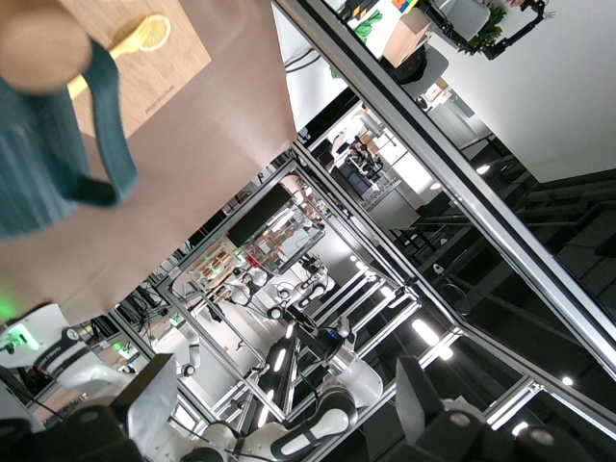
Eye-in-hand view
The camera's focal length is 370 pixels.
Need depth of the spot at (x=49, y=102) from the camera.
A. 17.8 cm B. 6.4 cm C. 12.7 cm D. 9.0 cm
A
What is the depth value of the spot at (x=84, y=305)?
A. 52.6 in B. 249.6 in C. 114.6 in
A
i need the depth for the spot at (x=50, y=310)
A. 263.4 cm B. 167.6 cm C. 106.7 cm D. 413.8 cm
C
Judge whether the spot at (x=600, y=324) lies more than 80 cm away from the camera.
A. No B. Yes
A
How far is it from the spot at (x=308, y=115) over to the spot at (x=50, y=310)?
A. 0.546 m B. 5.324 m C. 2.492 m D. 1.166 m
D
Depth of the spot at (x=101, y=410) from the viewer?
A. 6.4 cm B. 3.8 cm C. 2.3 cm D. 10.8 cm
D
